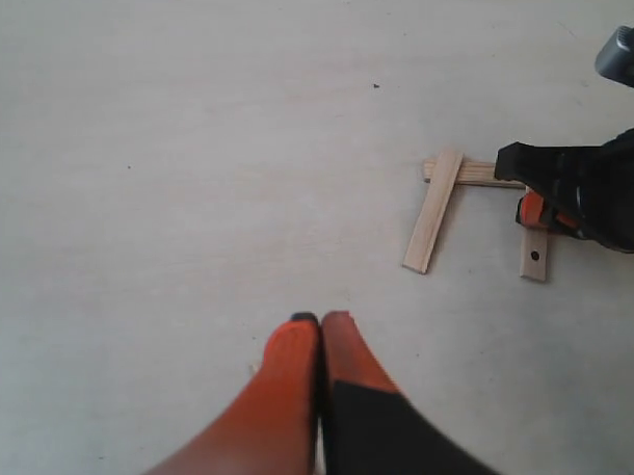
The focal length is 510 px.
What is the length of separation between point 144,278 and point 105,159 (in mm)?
103

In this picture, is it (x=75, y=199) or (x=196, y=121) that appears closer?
(x=75, y=199)

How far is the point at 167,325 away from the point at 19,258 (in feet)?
0.367

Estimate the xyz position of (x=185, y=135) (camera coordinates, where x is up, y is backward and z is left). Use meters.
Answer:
(0.082, -0.410, 0.106)

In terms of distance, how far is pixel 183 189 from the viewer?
0.390 m

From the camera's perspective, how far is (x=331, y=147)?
1.394 ft

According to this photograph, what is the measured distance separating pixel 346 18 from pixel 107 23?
0.219 m

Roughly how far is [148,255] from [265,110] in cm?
15.7

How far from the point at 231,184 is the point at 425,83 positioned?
20.9 cm

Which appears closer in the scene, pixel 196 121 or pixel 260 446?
pixel 260 446

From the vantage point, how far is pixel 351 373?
3.51 inches

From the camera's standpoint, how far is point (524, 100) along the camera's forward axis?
47.8 cm

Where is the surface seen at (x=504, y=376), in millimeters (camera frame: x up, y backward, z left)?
(-97, -367, -131)

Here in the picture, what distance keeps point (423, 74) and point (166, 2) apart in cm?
24.7

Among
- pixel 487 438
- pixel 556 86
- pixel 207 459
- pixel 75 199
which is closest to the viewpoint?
pixel 207 459

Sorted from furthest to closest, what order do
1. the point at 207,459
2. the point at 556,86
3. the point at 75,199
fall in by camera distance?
the point at 556,86 > the point at 75,199 > the point at 207,459

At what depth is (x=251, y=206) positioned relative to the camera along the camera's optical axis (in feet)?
1.286

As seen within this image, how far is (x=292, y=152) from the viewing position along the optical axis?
418 mm

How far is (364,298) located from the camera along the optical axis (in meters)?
0.375

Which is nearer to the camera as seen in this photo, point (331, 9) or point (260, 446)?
point (260, 446)

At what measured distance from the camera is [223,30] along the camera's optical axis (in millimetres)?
461

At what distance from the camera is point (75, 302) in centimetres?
34.5

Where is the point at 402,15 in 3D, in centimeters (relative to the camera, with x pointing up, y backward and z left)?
(22.1, -50.2, -8.5)
